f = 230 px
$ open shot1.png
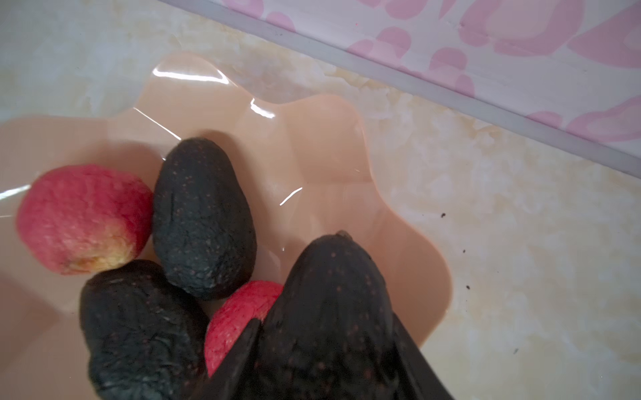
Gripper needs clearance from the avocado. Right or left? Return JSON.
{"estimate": "right"}
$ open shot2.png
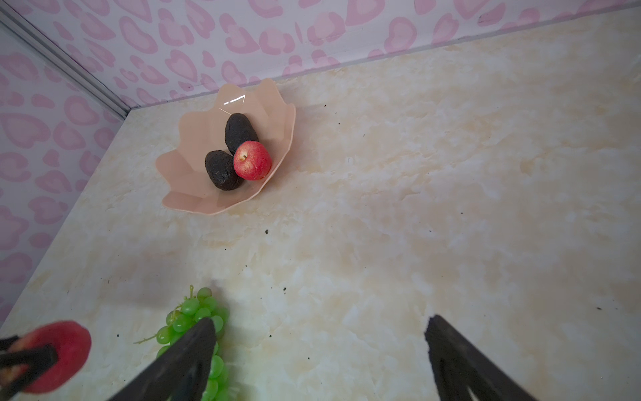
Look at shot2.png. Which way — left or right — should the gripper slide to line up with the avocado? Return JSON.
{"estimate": "left"}
